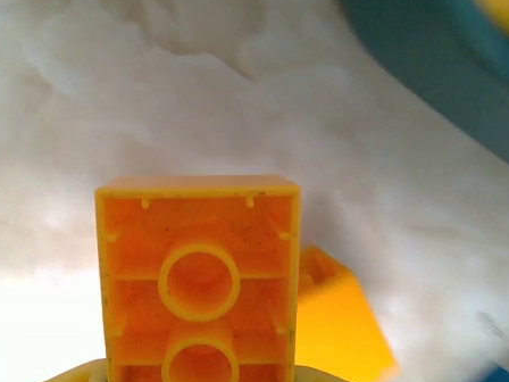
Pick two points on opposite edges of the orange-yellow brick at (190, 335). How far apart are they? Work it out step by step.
True size ~ 3.1 cm
Edge pixels: (105, 335), (293, 335)
Size in pixels = 293 - 105 = 188 px
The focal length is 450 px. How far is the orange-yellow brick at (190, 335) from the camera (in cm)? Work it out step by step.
Depth = focal length * true size / size in pixels = 450 * 3.1 / 188 = 7.4 cm
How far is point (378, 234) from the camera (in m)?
0.165
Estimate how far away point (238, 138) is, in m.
0.149
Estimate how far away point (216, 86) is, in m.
0.145
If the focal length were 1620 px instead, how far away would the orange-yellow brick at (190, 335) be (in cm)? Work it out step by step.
Depth = focal length * true size / size in pixels = 1620 * 3.1 / 188 = 26.7 cm
